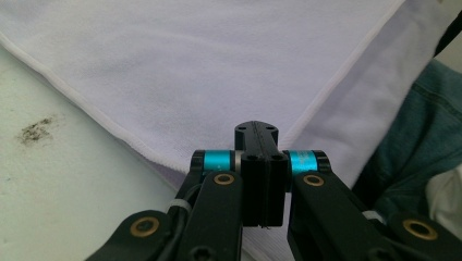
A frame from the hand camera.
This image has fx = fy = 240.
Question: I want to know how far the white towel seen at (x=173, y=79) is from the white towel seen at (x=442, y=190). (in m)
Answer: 0.275

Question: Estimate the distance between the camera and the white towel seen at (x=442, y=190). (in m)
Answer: 0.230

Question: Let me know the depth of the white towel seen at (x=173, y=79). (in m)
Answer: 0.185

